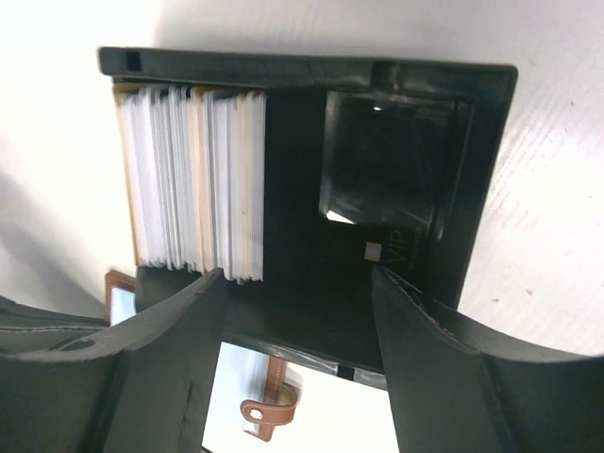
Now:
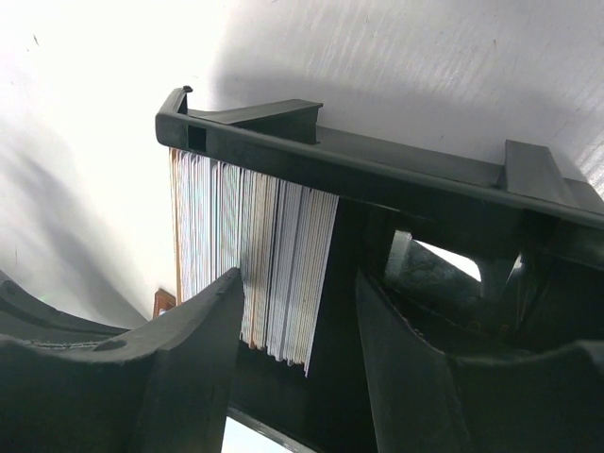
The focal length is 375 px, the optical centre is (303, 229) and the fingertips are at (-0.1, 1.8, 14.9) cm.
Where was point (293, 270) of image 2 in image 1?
[230, 187]
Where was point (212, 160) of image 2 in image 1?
[150, 96]
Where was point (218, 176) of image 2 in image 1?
[157, 112]
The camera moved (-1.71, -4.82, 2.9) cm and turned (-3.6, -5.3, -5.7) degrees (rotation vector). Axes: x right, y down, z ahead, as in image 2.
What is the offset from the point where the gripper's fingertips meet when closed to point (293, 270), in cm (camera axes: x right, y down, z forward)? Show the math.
Match in image 1: (230, 187)
Lens distortion: small
Corrected for the turn = (230, 187) rotated by (3.6, 5.3, 5.7) degrees = (271, 158)
Disparity in y = 158 - 270 = -112 px
Pixels from centre = 158 - 229 = -71 px
Depth = (focal length * move down - pixels from centre * move ahead) / disparity = (375 * (-4.82) - (-71) * 2.9) / (-112) = (-1807.5 - (-205.9)) / (-112) = -1601.6 / (-112) = 14.3 cm
Right of the camera = (x - centre x) * depth / focal length = (293 - 303) * 14.3 / 375 = -0.4 cm
Down from the camera = (y - centre y) * depth / focal length = (270 - 229) * 14.3 / 375 = 1.6 cm
From the fingertips = (right, down, depth) - fingertips = (-0.4, 1.6, 14.3) - (-0.1, 1.8, 14.9) = (-0.3, -0.2, -0.6) cm
Would closing now pinch that exact spot? yes
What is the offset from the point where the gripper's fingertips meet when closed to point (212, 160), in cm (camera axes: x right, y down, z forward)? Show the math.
Match in image 1: (150, 96)
Lens distortion: small
Corrected for the turn = (150, 96) rotated by (3.6, 5.3, 5.7) degrees = (201, 61)
Disparity in y = 61 - 160 = -99 px
Pixels from centre = 61 - 229 = -168 px
Depth = (focal length * move down - pixels from centre * move ahead) / disparity = (375 * (-4.82) - (-168) * 2.9) / (-99) = (-1807.5 - (-487.2)) / (-99) = -1320.3 / (-99) = 13.3 cm
Right of the camera = (x - centre x) * depth / focal length = (212 - 303) * 13.3 / 375 = -3.2 cm
Down from the camera = (y - centre y) * depth / focal length = (160 - 229) * 13.3 / 375 = -2.4 cm
From the fingertips = (right, down, depth) - fingertips = (-3.2, -2.4, 13.3) - (-0.1, 1.8, 14.9) = (-3.1, -4.2, -1.6) cm
Would closing now pinch that exact spot? no
